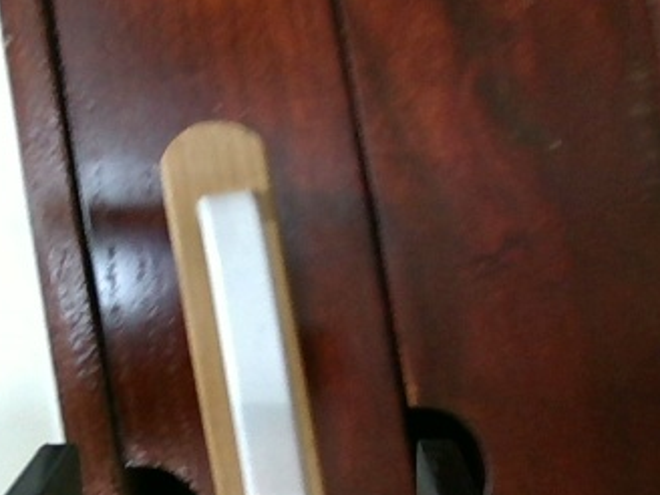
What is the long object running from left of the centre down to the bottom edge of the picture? It is a pale bar mounted on a light tan strip with a rounded top, which looks like a handle.
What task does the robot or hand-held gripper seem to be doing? Possibly reaching for a handle
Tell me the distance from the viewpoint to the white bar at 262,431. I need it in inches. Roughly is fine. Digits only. 8
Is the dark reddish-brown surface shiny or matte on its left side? It is shiny, with a bright patch of reflected light.
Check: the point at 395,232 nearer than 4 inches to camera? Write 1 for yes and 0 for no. 0
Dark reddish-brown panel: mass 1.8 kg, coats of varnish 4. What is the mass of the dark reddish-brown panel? 1.8 kg
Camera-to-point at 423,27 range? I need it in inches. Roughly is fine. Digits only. 9
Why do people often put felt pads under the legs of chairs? Felt pads help keep the chair legs from scratching the floor.
